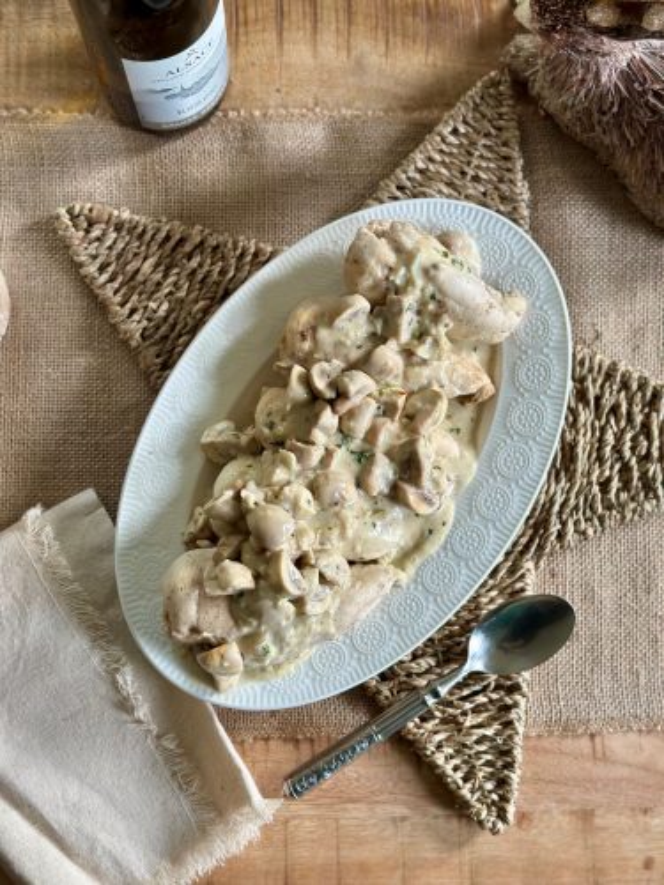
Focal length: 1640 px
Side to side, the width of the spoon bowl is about 0.04m.
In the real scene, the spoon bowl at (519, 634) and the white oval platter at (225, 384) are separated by 0.23m, point to point.
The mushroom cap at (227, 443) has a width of 0.02m.
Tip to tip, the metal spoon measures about 0.20m.
